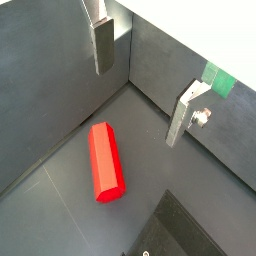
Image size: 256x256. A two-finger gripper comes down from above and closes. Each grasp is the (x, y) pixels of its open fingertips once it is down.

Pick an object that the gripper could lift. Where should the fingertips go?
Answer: [[86, 170], [124, 158]]

